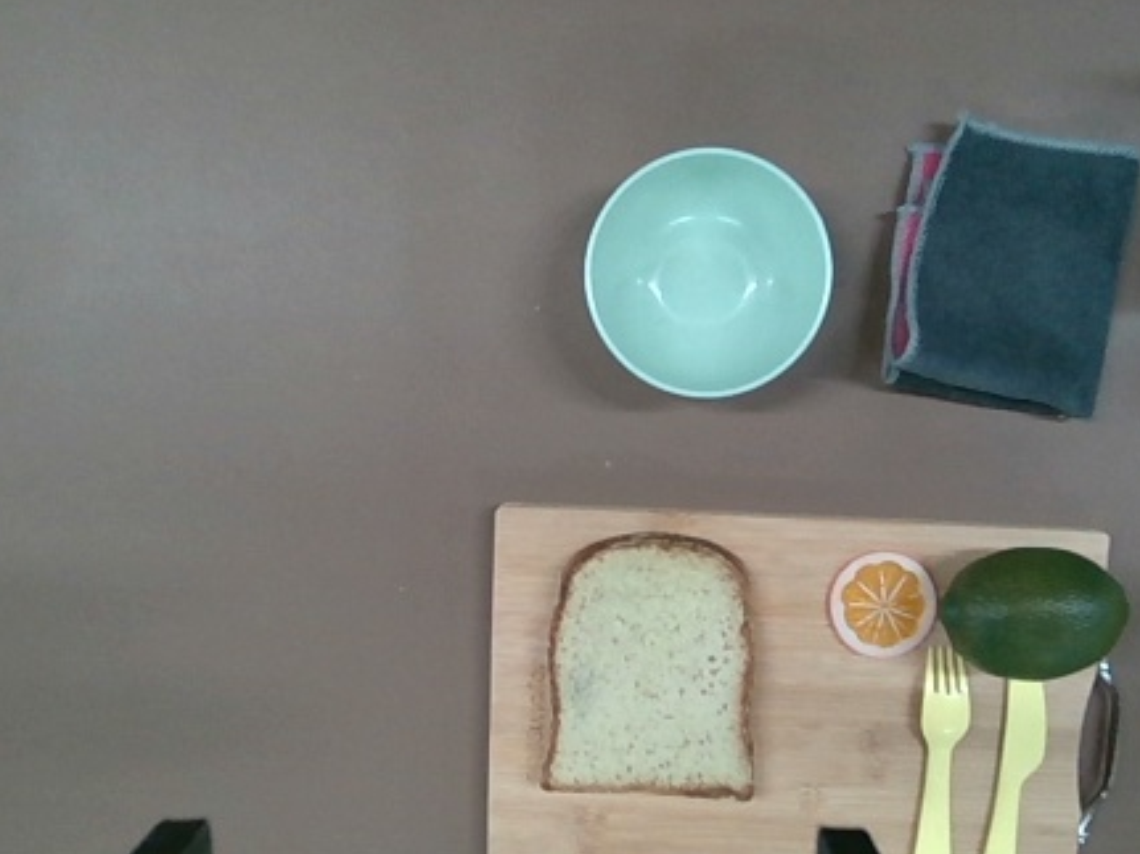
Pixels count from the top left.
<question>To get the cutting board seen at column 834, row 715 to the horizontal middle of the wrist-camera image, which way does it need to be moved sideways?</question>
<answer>Left.</answer>
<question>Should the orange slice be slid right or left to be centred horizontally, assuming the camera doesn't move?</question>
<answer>Left.</answer>
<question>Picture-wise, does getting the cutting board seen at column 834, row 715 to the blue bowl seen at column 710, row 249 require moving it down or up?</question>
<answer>Up.</answer>
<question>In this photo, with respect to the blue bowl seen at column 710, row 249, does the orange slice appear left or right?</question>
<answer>Right.</answer>
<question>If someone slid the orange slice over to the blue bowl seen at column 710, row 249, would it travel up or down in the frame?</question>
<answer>Up.</answer>
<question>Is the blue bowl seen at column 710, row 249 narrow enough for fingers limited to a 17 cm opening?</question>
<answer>Yes.</answer>
